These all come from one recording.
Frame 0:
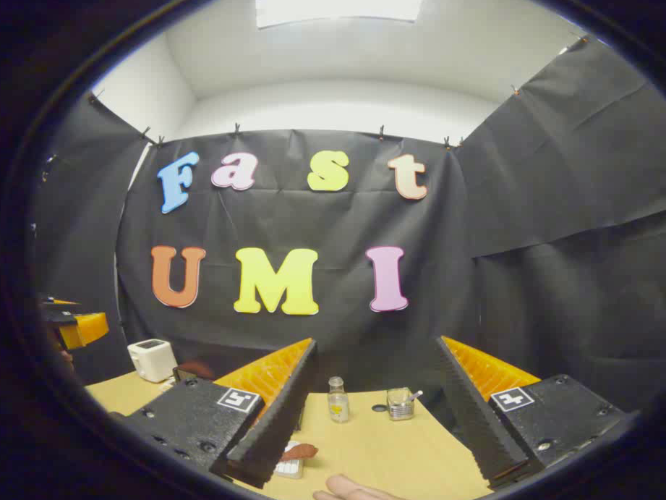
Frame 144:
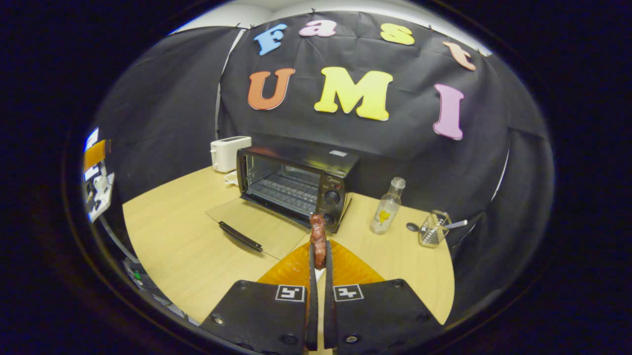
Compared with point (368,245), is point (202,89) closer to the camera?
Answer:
Nope.
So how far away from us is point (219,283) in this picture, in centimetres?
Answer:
20.9 centimetres.
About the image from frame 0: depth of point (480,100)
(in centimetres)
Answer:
191.6 centimetres.
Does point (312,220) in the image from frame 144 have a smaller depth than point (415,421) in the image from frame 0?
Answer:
Yep.
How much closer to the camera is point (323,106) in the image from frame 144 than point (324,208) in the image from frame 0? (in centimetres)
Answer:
37.0 centimetres.
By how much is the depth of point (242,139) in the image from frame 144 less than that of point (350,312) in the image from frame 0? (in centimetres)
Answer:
17.9 centimetres.
